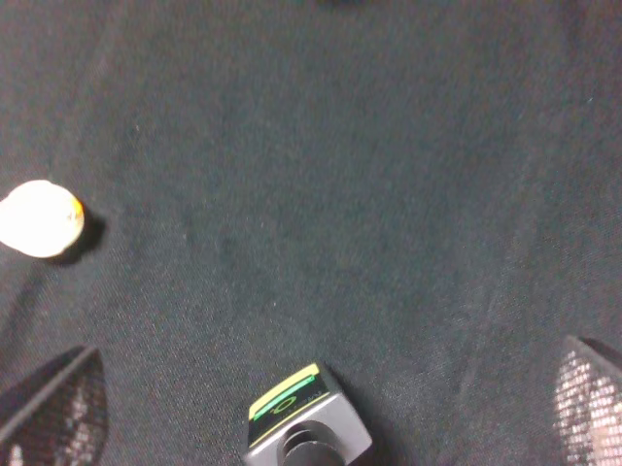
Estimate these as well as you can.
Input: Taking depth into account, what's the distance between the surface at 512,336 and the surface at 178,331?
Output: 0.232 m
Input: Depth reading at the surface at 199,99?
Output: 0.401 m
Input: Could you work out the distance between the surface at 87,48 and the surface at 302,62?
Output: 0.142 m
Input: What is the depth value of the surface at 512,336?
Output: 0.421 m
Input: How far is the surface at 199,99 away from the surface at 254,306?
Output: 0.145 m
